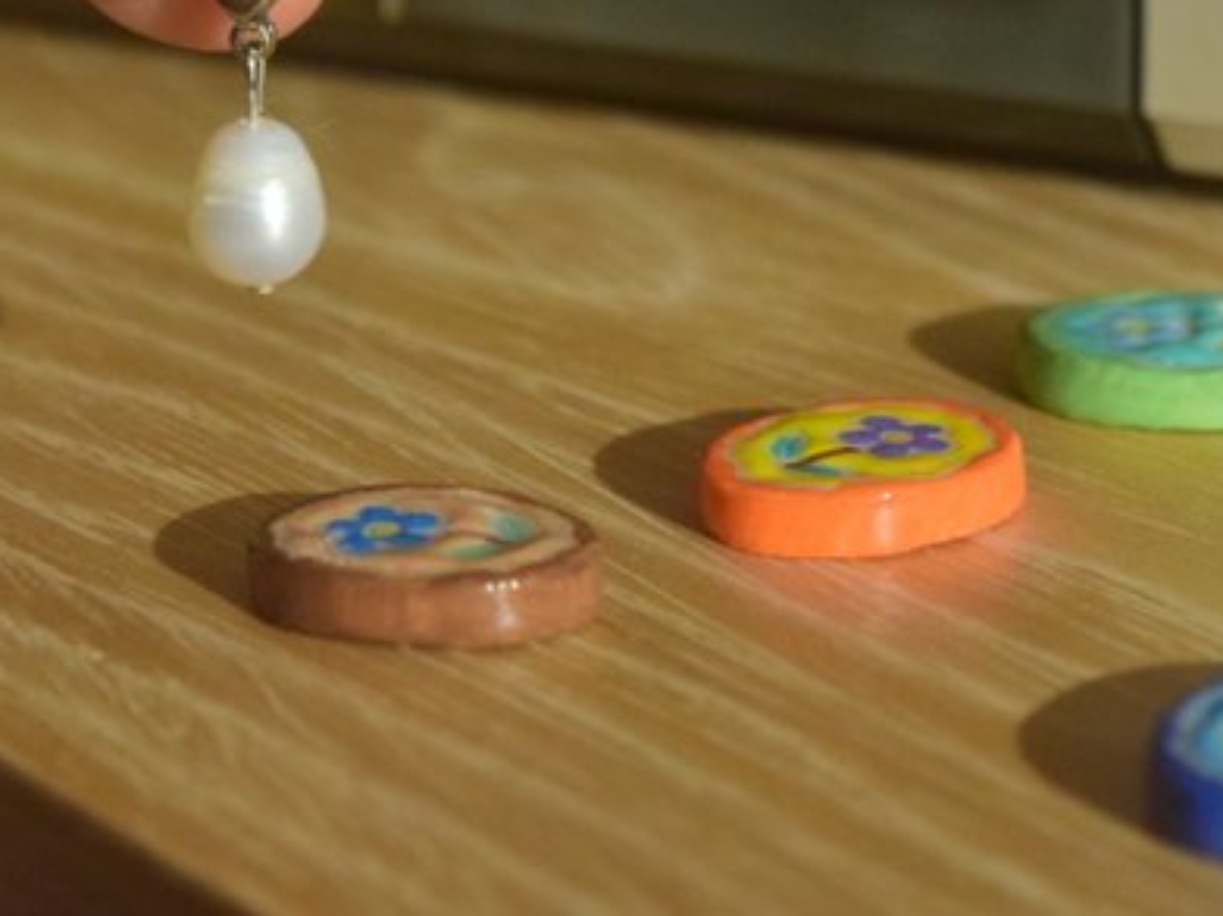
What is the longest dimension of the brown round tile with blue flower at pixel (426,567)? I'd say 0.018 m.
